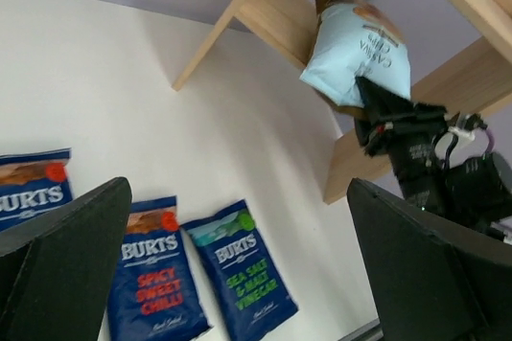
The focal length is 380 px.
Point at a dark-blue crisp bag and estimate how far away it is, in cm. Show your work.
Location: (255, 301)
Endpoints: (217, 213), (267, 332)
Size in the image = √((267 - 217)² + (332 - 213)²) = 129 px
Physical size ≈ 18.7 cm
Depth = focal length · physical size / size in the image = 380 · 18.7 / 129 = 55.1 cm
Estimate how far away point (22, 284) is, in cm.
7.6
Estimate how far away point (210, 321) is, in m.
0.513
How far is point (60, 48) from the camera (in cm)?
60.6
